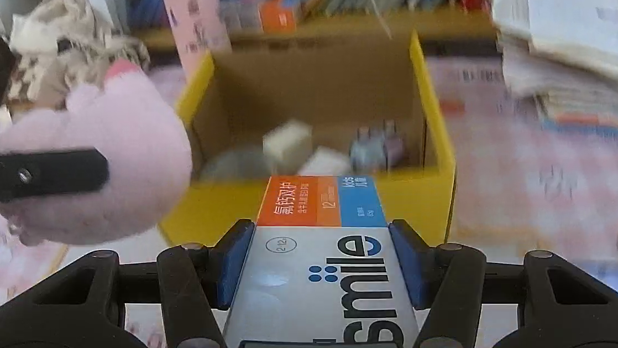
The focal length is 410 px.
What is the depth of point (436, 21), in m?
0.643
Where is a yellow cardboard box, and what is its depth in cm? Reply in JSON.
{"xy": [337, 87], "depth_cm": 48.0}
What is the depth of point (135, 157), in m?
0.172
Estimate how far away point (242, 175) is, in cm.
44.4
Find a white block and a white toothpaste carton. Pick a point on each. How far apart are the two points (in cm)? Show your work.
White block: at (288, 147), depth ~ 42.7 cm
White toothpaste carton: at (321, 277), depth ~ 11.0 cm
Difference across the image ~ 3.9 cm
Depth difference = 42.7 - 11.0 = 31.7 cm
Straight-line distance = sqrt(difference across the image**2 + depth difference**2) = sqrt(3.9**2 + 31.7**2) = 31.9 cm
